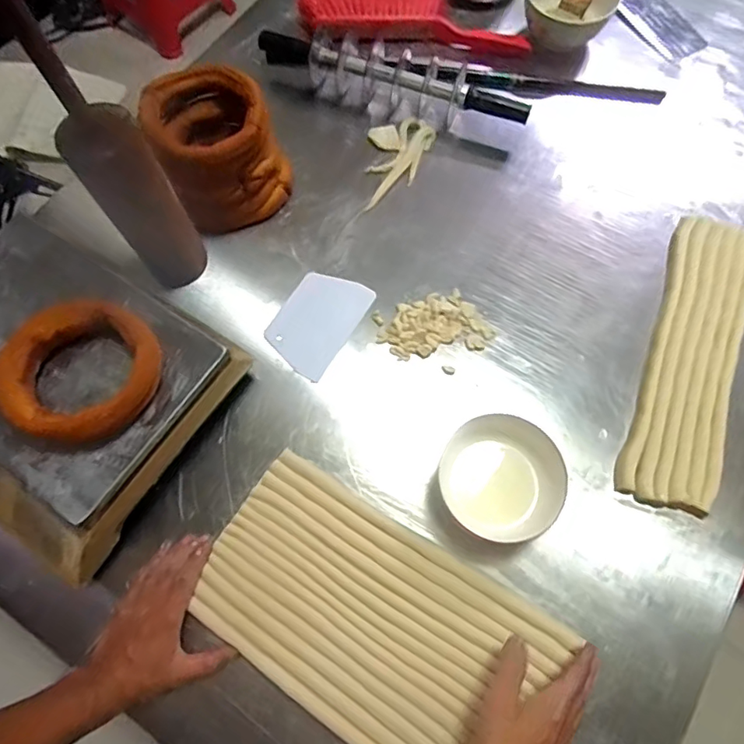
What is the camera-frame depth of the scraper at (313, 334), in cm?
71.0
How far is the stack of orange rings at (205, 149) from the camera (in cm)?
73.5
